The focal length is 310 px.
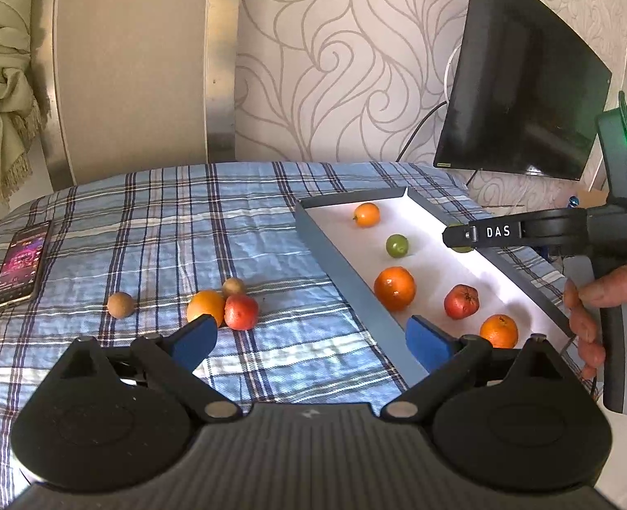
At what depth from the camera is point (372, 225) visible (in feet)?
1.285

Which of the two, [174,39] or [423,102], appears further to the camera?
[423,102]

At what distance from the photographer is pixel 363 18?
1.562 ft

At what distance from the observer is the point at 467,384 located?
7.4 cm

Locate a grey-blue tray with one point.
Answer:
(346,276)

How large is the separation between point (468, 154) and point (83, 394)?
2.659 ft

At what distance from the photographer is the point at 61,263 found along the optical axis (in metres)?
0.277

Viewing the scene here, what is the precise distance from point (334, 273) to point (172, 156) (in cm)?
40.2

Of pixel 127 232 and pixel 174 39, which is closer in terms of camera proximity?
pixel 127 232

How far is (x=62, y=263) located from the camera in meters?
0.277

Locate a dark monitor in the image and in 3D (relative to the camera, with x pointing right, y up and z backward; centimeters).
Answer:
(518, 84), at (53.2, 43.6, -56.7)

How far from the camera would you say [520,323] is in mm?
273

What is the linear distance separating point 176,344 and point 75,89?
0.549 metres

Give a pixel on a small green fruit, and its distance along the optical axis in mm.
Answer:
(396,245), 331 mm

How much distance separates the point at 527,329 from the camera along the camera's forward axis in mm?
265

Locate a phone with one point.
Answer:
(21, 264)

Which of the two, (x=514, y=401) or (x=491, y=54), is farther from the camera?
(x=491, y=54)

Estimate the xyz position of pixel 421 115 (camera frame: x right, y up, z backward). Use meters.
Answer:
(0.264, 0.338, -0.659)

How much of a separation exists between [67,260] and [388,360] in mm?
370

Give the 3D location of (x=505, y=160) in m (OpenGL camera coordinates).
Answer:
(0.548, 0.267, -0.723)

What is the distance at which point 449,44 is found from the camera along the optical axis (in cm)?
54.9

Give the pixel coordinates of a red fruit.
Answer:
(240, 311)
